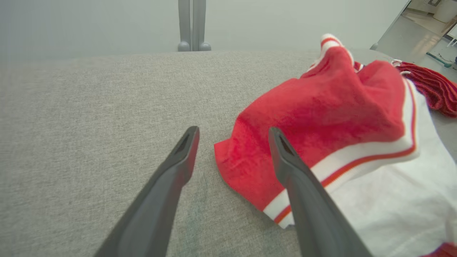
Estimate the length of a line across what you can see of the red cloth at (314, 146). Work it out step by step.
Actual span ≈ 12.1 cm
Endpoints: (253, 204), (397, 70)
Span in pixels = √((397 − 253)² + (204 − 70)²) = 197 px
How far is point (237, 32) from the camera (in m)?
0.603
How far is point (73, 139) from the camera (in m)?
0.155
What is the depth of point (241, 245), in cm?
12.4
